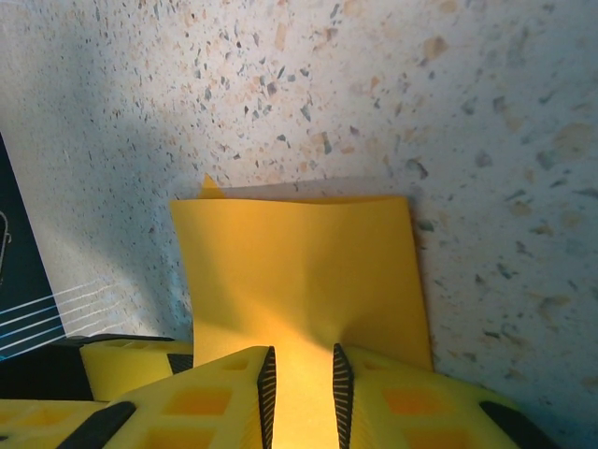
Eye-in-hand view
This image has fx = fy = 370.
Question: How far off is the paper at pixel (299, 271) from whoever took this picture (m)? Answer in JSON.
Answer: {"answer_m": 0.094}

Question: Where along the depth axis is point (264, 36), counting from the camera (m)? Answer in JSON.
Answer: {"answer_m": 0.084}

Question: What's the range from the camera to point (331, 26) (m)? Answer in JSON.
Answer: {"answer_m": 0.070}

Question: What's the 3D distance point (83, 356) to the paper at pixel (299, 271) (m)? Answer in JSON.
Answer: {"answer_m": 0.117}

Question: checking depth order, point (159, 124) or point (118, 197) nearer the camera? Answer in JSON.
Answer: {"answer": "point (159, 124)"}

